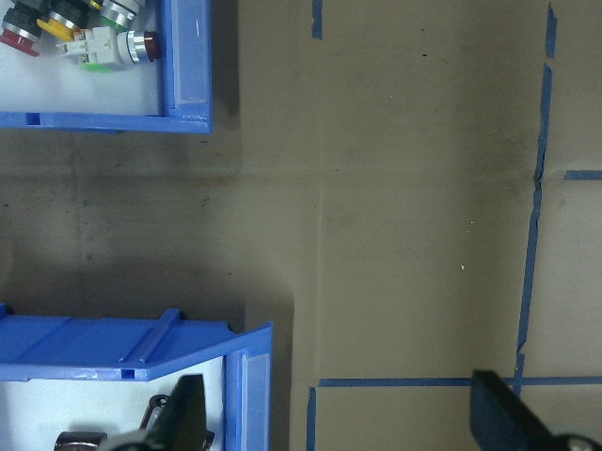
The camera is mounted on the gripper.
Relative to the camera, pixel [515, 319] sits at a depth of 0.49 m.
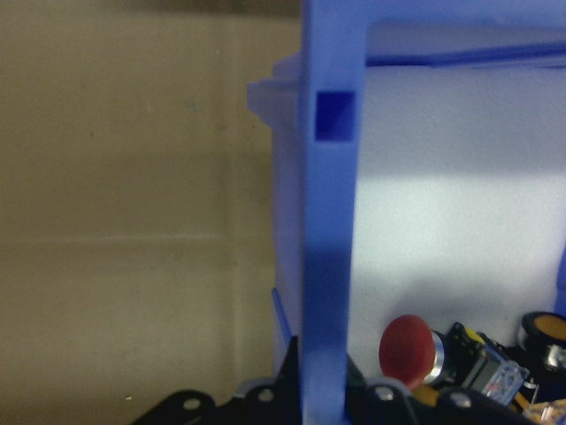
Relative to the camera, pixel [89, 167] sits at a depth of 0.33 m.
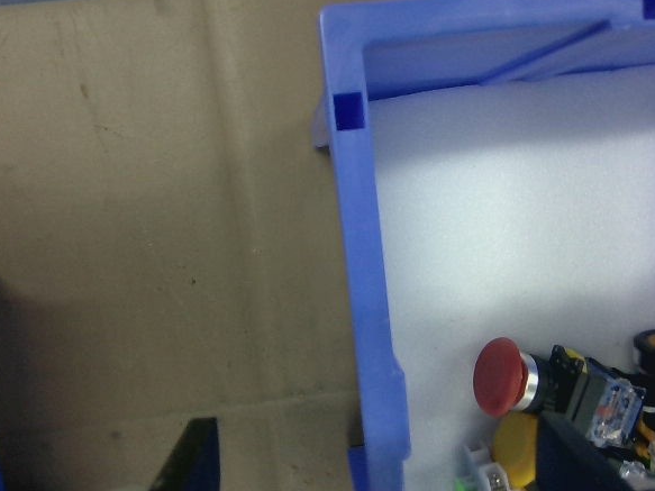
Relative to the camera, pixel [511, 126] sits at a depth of 0.26 m.
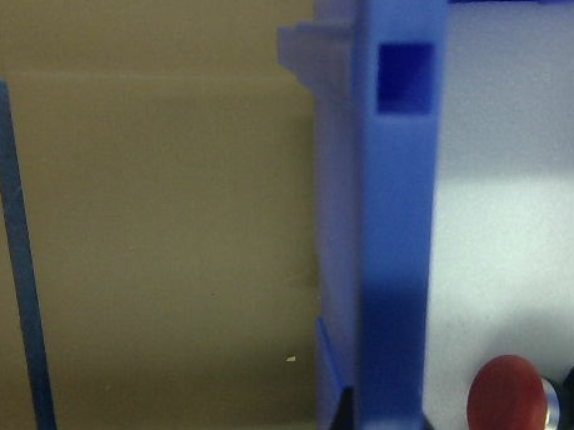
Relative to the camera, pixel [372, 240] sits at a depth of 0.10 m.
